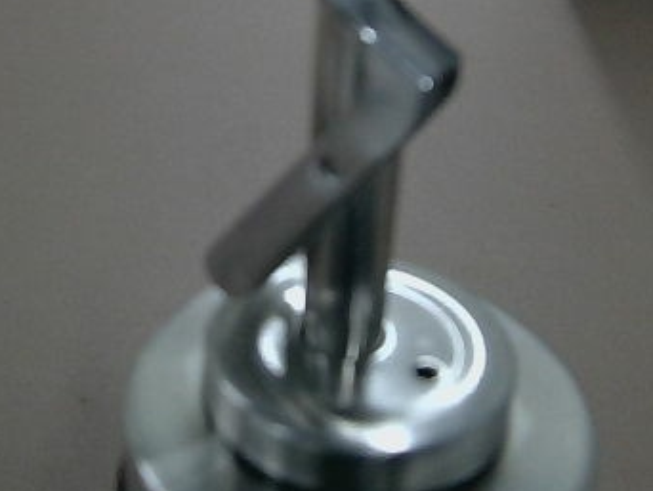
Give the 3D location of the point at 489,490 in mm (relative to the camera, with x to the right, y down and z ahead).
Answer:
(30, 46, 175)

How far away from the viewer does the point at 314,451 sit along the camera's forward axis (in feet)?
0.527

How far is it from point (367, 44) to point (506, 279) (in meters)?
0.232

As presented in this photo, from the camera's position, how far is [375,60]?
0.477 ft

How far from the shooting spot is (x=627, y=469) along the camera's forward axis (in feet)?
1.021

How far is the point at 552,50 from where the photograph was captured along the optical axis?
1.609ft

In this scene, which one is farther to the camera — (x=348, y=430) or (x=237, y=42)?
(x=237, y=42)

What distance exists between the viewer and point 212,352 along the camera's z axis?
17.8 centimetres

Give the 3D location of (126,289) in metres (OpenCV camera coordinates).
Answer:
(-0.075, 0.017, 0.330)

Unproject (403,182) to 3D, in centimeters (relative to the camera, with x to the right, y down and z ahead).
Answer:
(3.4, -2.8, 39.5)

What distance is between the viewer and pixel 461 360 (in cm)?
17.7

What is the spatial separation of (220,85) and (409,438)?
29.5cm

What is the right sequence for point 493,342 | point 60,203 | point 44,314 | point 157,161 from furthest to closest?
point 157,161, point 60,203, point 44,314, point 493,342

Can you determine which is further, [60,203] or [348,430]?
[60,203]

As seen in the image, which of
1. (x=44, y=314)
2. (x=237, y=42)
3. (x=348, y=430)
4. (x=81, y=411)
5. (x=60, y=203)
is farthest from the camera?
(x=237, y=42)

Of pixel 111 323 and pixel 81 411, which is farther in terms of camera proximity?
pixel 111 323

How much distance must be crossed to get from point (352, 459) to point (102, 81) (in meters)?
0.303

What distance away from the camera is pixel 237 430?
0.548 ft

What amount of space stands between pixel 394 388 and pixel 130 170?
235 millimetres

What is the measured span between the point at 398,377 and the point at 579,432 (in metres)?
0.044

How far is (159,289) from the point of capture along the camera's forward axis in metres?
0.332

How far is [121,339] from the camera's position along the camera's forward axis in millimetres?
314

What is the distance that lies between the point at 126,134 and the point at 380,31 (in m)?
0.266
